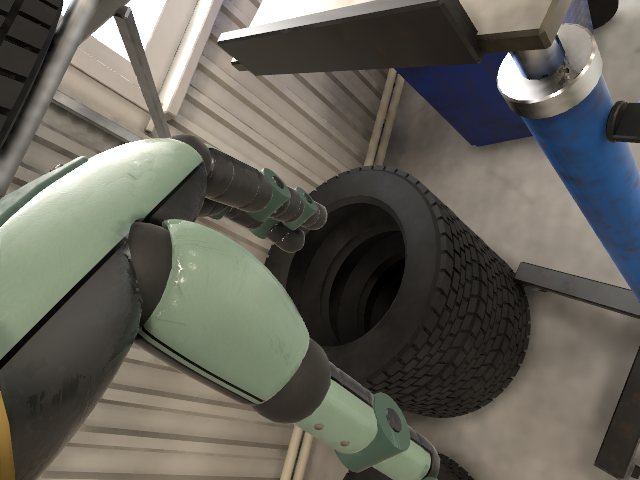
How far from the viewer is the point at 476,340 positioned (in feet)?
3.692

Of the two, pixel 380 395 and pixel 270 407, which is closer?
pixel 270 407

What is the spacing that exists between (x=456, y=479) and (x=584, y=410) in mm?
391

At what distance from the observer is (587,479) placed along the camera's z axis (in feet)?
3.785

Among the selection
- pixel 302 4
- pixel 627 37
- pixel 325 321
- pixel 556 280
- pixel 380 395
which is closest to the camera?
pixel 380 395

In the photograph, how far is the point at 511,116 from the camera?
153.6 centimetres

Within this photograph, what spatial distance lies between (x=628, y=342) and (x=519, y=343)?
0.268m

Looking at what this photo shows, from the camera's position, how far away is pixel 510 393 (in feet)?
4.430

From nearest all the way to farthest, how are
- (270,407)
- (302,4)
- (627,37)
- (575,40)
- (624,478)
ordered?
(270,407)
(302,4)
(575,40)
(624,478)
(627,37)

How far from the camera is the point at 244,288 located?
0.080 metres

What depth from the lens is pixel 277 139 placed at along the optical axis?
5.455 ft

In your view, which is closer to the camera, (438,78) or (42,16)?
(42,16)

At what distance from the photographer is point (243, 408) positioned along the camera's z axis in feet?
5.064

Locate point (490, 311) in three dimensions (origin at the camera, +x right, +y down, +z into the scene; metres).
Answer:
(0.436, 0.183, 1.154)

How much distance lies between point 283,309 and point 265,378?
0.013 meters

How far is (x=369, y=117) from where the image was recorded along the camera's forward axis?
205.2 centimetres

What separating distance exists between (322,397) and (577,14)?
5.386ft

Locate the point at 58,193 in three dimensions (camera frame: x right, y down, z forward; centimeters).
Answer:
(-4.2, -0.7, 7.2)

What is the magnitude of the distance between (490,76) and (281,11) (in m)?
1.207

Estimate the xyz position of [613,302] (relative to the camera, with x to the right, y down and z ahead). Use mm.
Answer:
(723, 154, 1112)

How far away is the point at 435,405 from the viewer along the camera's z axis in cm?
125.1

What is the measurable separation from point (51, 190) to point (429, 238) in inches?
39.20

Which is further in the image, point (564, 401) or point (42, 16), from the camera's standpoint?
point (564, 401)
